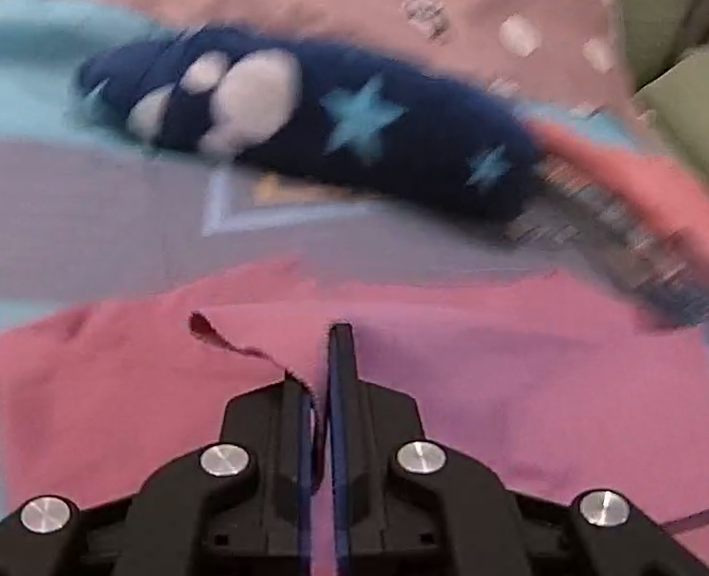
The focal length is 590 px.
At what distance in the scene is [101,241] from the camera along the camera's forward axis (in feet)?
0.97

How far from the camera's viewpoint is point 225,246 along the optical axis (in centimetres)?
32.3

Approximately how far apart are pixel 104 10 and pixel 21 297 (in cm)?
35.7

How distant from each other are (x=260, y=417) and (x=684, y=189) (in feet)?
1.78

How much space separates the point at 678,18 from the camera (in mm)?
1175

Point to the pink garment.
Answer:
[427,338]

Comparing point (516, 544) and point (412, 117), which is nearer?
point (516, 544)

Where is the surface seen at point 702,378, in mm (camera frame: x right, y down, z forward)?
(254, 76, 375)

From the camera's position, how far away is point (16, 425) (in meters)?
0.20

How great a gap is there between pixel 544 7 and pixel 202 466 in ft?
3.46

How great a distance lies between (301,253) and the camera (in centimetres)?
34.1

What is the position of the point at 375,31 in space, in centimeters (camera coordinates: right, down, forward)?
(3.0, -32.4, 69.6)

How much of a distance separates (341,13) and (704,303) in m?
0.53

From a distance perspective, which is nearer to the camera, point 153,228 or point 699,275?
point 153,228

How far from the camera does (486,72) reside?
30.76 inches

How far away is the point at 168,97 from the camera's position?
0.40 m

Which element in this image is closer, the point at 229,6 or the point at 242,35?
the point at 242,35

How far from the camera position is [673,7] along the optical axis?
1.14 meters
